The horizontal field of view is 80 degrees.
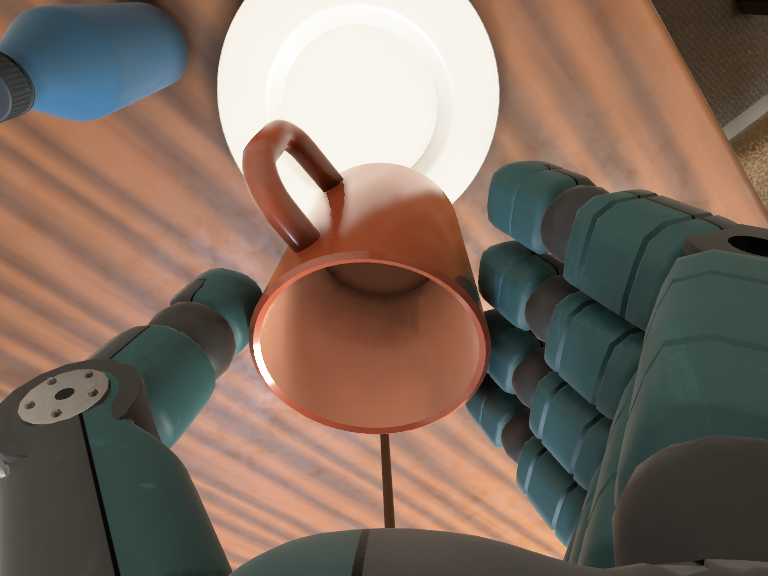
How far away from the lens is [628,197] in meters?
0.111

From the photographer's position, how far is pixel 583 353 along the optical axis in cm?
12.0

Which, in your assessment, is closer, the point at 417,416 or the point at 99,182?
the point at 417,416

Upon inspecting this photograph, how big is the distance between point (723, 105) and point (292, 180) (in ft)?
4.186

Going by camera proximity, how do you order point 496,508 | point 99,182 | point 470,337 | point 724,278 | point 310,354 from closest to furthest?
1. point 724,278
2. point 470,337
3. point 310,354
4. point 99,182
5. point 496,508

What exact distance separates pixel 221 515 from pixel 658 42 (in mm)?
900

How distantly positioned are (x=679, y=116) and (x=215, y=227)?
19.47 inches

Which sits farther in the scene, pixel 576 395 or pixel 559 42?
pixel 559 42

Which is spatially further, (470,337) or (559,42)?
(559,42)

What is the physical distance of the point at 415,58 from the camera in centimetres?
41.3

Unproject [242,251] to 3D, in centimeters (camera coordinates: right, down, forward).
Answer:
(-16.0, -4.1, 51.6)

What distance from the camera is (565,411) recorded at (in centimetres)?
13.2

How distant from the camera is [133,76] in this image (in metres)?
0.306

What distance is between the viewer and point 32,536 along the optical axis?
0.260ft

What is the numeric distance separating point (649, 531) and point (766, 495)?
11 mm

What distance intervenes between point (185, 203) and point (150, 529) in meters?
0.456

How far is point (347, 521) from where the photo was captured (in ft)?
2.687

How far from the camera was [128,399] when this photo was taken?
10.7 cm

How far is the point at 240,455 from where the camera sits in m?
0.707

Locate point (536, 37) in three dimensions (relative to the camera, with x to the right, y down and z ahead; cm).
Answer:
(13.8, -22.7, 41.3)

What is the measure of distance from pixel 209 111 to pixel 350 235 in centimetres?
35.8

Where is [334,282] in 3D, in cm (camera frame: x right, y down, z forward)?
(-2.7, -0.3, 24.9)

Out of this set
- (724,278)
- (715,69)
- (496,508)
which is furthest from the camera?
(715,69)
